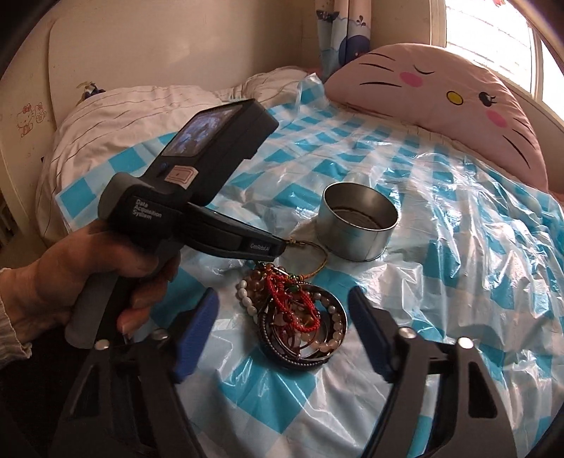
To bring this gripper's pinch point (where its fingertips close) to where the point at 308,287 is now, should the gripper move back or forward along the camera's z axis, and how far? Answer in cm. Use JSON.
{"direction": "forward", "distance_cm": 5.6}

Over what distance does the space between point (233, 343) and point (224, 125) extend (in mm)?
149

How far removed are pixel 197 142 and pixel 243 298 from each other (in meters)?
0.13

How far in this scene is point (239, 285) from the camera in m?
0.19

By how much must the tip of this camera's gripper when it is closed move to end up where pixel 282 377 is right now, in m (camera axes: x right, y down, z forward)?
(-0.002, 0.065, 0.003)

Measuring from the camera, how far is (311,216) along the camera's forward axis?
0.29 meters

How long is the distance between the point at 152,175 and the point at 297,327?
0.15 meters

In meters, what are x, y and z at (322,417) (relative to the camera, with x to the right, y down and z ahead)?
(0.027, 0.125, 0.109)

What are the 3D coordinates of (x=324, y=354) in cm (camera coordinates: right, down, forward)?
(3.1, 8.9, 14.4)

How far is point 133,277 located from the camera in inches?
4.31

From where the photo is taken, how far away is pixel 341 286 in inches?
8.21

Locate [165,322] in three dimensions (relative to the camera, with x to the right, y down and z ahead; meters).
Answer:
(-0.099, 0.072, 0.152)

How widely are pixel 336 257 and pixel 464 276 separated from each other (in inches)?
6.75

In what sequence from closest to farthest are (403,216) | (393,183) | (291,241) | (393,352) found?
1. (393,352)
2. (291,241)
3. (403,216)
4. (393,183)

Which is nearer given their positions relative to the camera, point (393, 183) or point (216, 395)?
point (216, 395)

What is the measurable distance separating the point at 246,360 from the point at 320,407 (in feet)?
0.21

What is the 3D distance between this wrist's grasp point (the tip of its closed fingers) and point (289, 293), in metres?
0.05

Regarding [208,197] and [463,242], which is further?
[463,242]

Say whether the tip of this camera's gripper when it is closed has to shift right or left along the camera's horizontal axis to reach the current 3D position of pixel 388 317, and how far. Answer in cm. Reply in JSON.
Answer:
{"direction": "right", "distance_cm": 4.6}

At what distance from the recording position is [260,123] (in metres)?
0.13

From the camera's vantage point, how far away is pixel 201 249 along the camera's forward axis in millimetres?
117

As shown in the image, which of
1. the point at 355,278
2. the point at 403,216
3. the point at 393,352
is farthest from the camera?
the point at 403,216

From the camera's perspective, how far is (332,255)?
24.6cm

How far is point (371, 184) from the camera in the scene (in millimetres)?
350

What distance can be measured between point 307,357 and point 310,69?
1162mm

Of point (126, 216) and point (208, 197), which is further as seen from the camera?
point (208, 197)

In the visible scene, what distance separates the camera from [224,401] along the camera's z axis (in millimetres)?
109
